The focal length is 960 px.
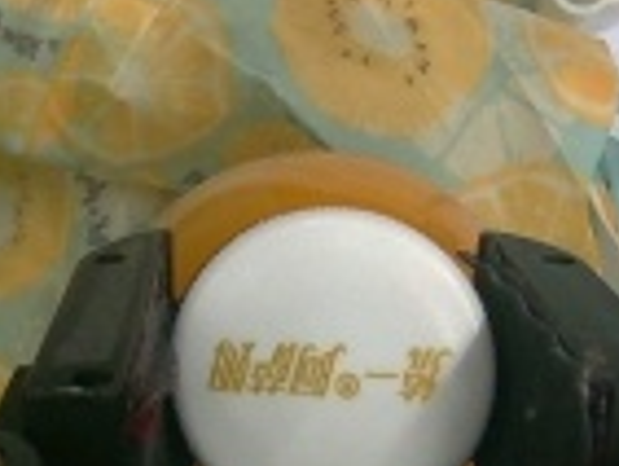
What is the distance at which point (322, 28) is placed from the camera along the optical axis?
0.22m

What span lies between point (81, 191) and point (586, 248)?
5.40 inches

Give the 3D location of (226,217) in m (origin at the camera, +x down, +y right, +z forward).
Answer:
(-0.002, -0.010, 0.113)

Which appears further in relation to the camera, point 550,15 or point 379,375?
point 550,15

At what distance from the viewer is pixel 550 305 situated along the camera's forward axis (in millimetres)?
90

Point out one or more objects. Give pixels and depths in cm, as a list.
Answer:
- white-capped bottle [327, 371]: 9.4 cm

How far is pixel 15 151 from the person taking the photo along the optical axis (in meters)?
0.23

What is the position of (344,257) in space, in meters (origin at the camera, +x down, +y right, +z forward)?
(0.002, 0.003, 0.095)

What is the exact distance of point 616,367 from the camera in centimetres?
7.8

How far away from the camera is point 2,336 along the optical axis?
26.8cm

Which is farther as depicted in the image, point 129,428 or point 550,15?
point 550,15

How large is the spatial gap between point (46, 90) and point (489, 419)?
0.519ft

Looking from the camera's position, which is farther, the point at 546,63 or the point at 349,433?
the point at 546,63

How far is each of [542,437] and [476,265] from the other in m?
0.03

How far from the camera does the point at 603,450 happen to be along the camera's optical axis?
7.6 cm

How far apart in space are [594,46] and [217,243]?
0.14 metres

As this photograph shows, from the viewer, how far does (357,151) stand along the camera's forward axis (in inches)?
8.34

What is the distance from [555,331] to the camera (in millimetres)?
85
